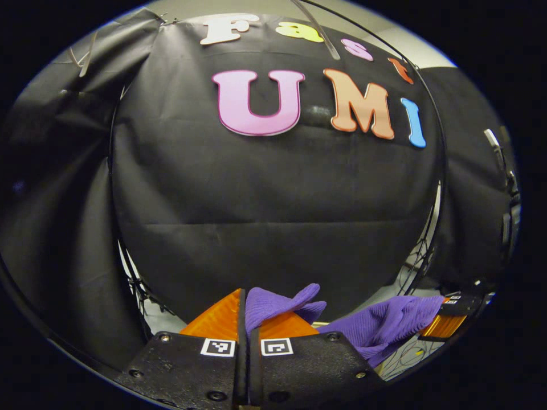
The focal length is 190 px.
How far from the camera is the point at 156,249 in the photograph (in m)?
0.450

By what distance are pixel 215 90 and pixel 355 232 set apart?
2.287 feet

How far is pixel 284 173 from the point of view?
0.506m

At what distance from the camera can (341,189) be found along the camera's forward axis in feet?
1.811

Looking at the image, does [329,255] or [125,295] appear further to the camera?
[329,255]

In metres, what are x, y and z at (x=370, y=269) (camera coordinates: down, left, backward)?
(0.288, -0.403, -0.628)

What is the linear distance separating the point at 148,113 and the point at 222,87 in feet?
0.794

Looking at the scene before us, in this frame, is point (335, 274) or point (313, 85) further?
point (335, 274)

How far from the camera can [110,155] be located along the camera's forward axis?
356 mm

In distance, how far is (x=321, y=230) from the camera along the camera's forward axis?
1.833 feet

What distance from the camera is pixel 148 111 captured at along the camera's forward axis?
373 mm

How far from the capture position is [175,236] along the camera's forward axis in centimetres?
45.9

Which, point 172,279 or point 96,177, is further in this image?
point 172,279

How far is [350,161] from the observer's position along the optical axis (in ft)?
1.770

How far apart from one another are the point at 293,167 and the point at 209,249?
1.193ft

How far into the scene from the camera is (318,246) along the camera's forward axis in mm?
565

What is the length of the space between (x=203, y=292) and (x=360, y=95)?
3.132 ft

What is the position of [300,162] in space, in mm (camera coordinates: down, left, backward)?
(-140, -80, -510)

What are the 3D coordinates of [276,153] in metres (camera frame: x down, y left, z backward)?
(-0.164, -0.010, -0.493)

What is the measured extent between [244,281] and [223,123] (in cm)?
55.0

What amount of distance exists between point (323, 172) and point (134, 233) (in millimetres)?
612
